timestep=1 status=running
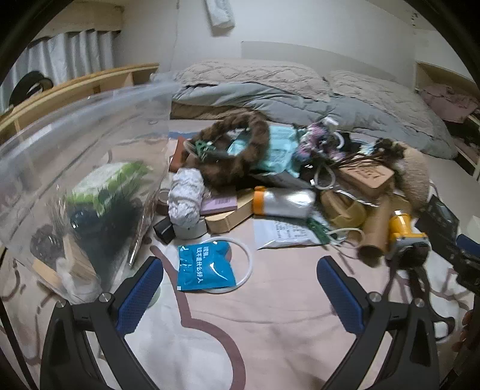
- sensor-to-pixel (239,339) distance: 142 mm
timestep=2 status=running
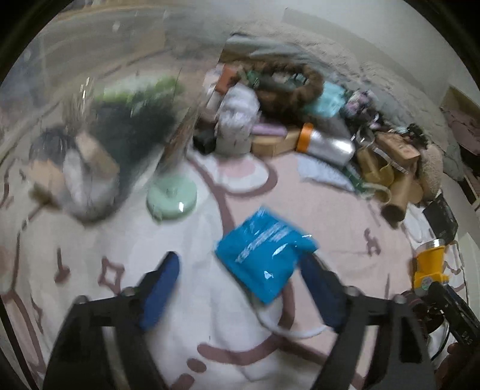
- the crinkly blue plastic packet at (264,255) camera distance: 126 mm
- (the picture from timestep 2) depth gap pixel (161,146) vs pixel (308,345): 113 mm
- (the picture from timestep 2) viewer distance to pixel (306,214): 186 mm
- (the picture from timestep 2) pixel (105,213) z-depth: 146 mm
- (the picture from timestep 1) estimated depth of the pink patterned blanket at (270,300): 174 mm
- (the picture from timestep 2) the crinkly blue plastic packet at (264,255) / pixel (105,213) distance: 151 mm
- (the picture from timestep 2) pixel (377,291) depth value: 134 mm
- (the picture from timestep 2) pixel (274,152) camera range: 238 mm
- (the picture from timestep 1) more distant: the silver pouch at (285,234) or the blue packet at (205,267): the silver pouch
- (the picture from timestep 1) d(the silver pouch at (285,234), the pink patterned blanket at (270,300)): 94 mm
